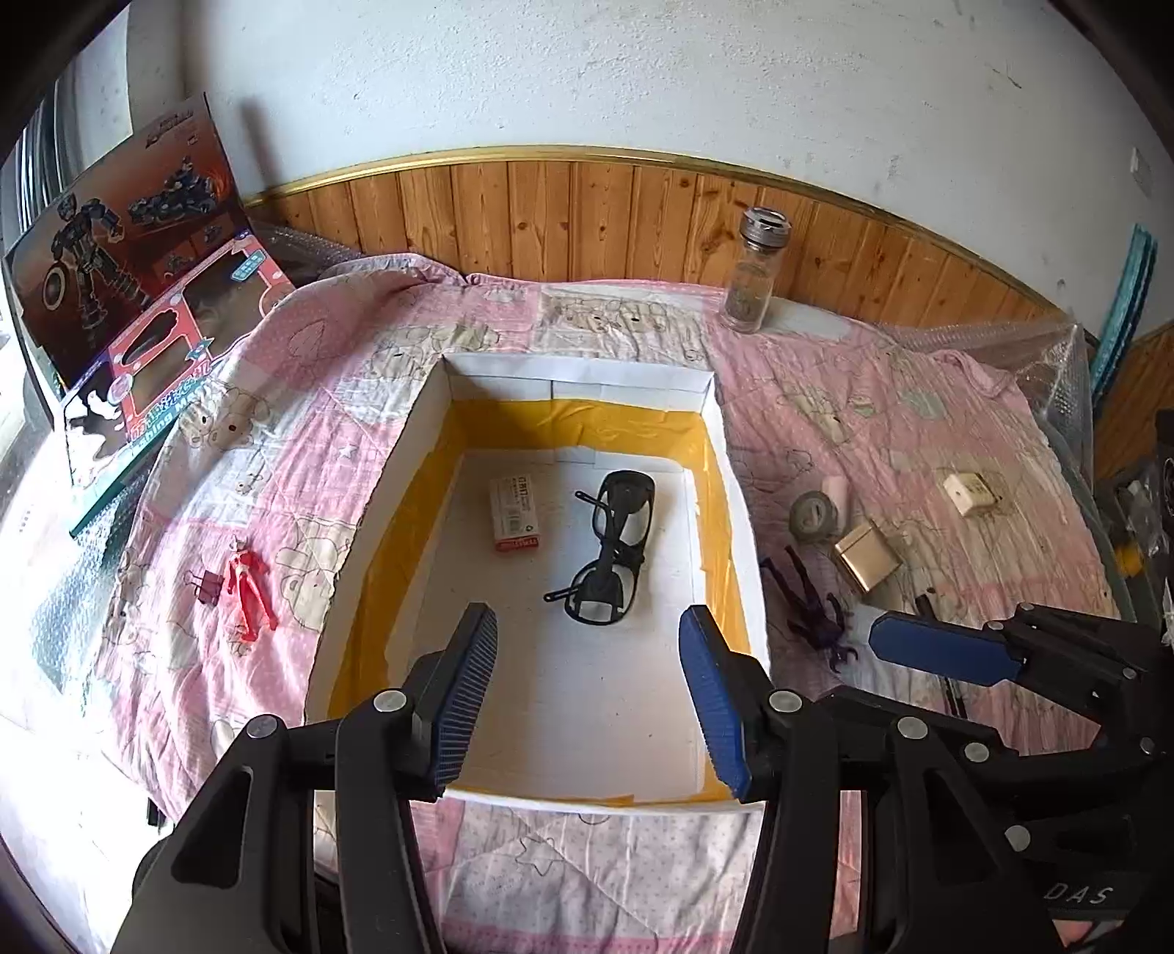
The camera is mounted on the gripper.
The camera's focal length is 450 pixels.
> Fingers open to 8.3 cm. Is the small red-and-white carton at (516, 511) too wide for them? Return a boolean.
false
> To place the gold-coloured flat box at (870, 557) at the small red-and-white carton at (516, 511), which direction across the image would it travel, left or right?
left
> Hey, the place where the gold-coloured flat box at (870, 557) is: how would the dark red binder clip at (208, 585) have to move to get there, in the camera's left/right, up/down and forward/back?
61.4 cm to the right; 3.6 cm up; 0.6 cm forward
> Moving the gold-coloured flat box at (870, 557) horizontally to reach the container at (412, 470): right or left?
left
